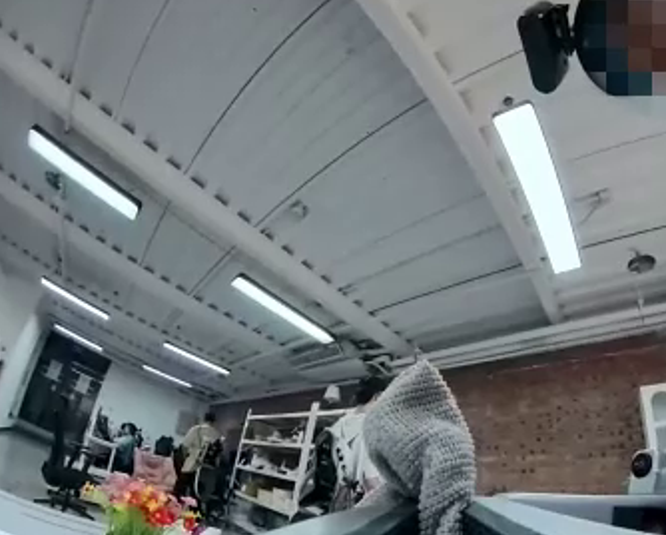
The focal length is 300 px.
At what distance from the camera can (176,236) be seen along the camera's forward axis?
3414mm

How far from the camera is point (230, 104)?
2103 mm

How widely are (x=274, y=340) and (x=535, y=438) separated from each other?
13.250 feet

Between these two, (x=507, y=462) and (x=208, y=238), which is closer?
(x=507, y=462)

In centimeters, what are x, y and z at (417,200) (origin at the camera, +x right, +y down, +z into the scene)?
(60.8, -51.8, 225.3)

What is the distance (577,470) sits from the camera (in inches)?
62.62

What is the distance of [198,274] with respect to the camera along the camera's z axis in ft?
12.884

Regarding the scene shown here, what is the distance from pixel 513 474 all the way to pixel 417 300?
2063 mm

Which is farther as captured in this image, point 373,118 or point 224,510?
point 224,510

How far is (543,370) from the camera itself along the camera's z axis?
2408 millimetres

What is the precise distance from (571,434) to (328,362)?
129.41 inches

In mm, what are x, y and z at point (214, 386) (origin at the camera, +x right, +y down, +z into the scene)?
(-2577, 2314, 6116)

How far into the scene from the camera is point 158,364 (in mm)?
5725

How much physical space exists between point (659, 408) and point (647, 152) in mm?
1920

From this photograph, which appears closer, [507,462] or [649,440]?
[649,440]

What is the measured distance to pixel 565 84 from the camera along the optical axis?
1305 mm

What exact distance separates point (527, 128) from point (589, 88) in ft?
1.857

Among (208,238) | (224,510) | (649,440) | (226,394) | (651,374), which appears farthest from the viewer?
(226,394)

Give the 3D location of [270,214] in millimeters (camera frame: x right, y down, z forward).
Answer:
(-547, -461, 2798)

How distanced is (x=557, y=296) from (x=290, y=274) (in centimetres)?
264.4

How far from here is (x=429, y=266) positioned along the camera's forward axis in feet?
8.903

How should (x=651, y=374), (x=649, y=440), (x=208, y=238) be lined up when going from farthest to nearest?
(x=208, y=238)
(x=651, y=374)
(x=649, y=440)

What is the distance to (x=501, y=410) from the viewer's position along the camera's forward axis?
98.38 inches
